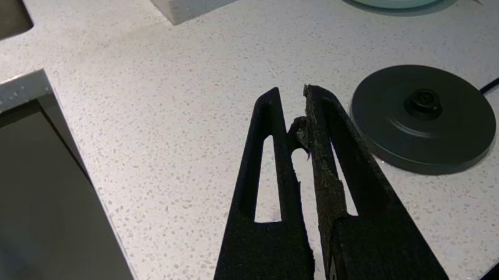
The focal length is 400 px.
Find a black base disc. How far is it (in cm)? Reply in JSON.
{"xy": [424, 118], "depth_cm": 37.5}
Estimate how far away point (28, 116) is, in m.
0.52
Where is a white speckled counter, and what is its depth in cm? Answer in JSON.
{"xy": [168, 84], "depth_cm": 45.3}
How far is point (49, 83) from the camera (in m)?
0.47
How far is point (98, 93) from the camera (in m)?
0.45
